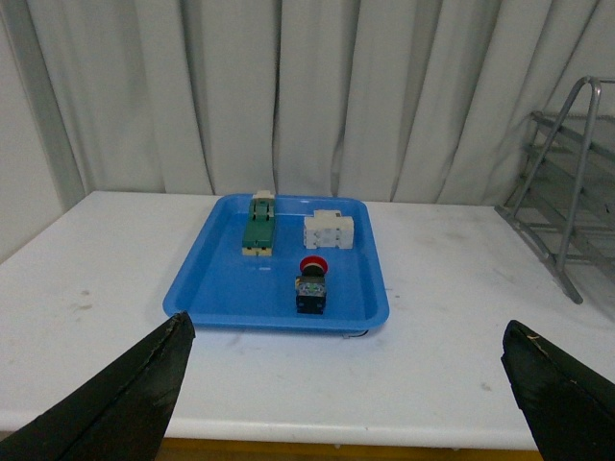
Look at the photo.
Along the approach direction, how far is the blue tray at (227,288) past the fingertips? Roughly 0.333 meters.
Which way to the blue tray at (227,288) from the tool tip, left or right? Left.
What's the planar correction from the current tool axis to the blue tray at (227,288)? Left 0.115 meters / down 0.249 meters.
